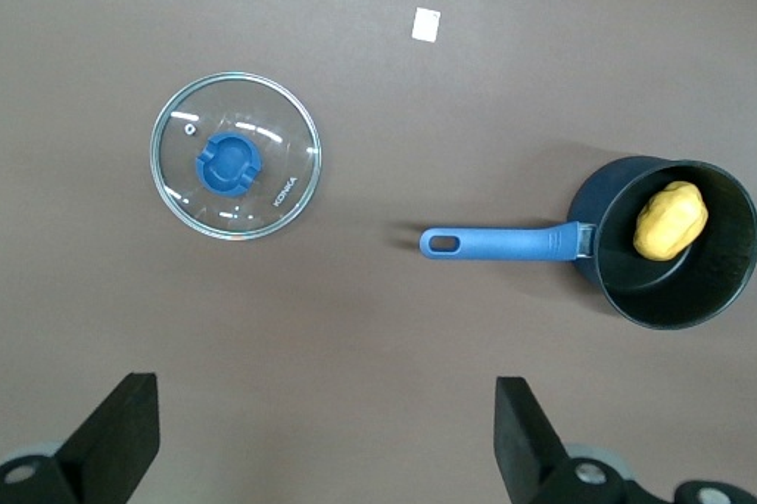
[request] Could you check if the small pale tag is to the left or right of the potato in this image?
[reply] left
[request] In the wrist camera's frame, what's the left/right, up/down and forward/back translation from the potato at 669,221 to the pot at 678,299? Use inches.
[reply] 0.9 to the right, 3.3 down, 0.9 forward
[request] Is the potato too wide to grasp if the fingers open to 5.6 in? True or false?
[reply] false
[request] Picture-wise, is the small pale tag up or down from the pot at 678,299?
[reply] up
